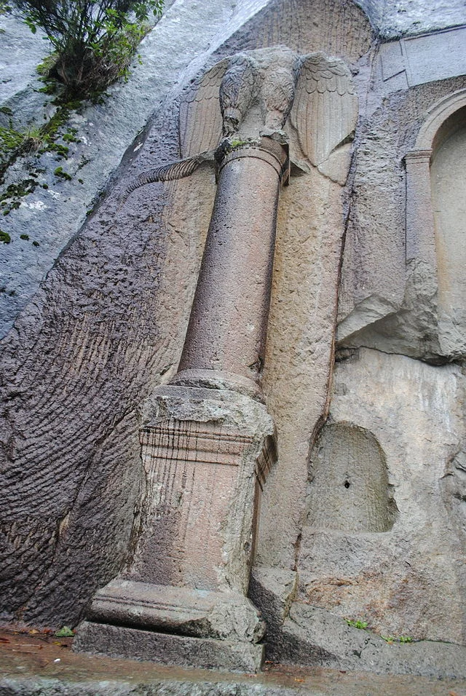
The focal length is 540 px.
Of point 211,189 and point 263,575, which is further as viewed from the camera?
point 211,189

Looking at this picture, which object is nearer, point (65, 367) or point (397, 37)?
point (65, 367)

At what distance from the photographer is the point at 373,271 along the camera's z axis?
12.6 ft

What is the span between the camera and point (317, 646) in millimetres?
2500

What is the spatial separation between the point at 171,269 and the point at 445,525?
2.37 m

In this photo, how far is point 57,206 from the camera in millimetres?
4137

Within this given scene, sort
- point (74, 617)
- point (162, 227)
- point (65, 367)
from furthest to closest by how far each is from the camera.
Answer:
point (162, 227) → point (65, 367) → point (74, 617)

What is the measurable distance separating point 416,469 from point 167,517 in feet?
5.45

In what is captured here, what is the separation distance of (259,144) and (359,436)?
2.03 meters

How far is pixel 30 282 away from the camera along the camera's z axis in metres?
3.71

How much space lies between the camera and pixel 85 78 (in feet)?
16.5

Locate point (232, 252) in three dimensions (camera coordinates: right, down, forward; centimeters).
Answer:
(0, -56, 322)

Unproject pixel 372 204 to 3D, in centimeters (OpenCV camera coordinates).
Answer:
(106, -109, 414)

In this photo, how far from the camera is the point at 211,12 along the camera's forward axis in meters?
6.16

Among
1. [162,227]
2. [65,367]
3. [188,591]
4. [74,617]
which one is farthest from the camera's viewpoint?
[162,227]

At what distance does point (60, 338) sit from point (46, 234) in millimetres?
992

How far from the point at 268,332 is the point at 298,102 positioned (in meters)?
2.10

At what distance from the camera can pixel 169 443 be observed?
102 inches

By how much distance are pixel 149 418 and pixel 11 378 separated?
1.09 m

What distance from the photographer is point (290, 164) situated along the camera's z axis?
12.9 ft

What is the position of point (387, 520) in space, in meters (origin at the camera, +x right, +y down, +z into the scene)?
(0.92, 1.02, 3.22)

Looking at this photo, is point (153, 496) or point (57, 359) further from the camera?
point (57, 359)

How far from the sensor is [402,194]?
411cm
